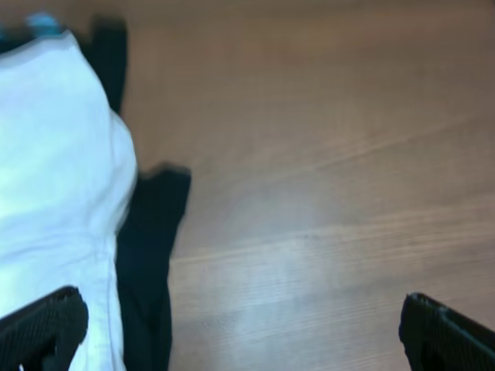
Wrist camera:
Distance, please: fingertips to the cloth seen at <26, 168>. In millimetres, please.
347

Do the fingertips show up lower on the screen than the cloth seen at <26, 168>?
yes

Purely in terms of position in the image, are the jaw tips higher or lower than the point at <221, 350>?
higher

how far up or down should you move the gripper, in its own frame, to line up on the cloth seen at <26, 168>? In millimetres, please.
66 down

